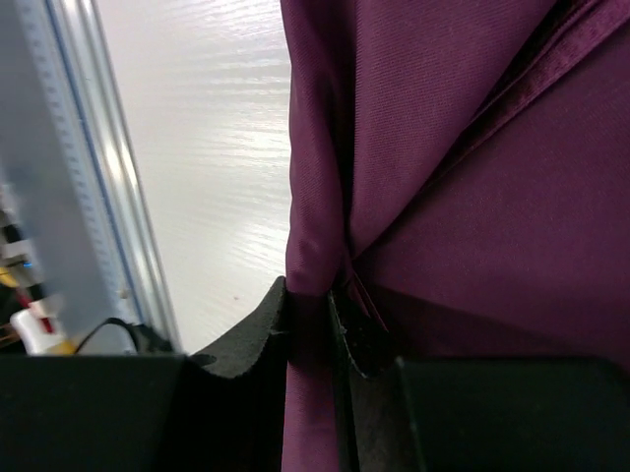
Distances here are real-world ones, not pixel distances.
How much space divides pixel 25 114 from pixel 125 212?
0.691 feet

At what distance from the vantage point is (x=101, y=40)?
0.22 metres

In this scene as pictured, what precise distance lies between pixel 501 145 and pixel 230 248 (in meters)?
0.14

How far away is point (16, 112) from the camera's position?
0.41 meters

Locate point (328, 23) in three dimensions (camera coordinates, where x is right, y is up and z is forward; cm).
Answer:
(0.4, 6.2, 11.1)

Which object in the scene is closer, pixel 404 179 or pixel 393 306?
pixel 404 179

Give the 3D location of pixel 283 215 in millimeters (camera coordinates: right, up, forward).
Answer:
(-12, 9, 163)

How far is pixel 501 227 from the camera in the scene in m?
0.10

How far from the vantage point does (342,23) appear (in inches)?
4.35

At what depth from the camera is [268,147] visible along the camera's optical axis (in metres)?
0.16

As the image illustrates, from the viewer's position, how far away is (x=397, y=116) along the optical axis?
102 millimetres

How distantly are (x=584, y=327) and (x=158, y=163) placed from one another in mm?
216

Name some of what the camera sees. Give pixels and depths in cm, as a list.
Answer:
- rail (89, 167): 30.6 cm
- napkin (464, 157): 10.2 cm

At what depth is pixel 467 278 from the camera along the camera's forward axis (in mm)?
112

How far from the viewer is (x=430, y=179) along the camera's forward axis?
4.32 inches

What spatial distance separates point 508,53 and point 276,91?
0.08 metres

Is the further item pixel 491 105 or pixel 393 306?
pixel 393 306

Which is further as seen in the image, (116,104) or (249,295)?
(116,104)
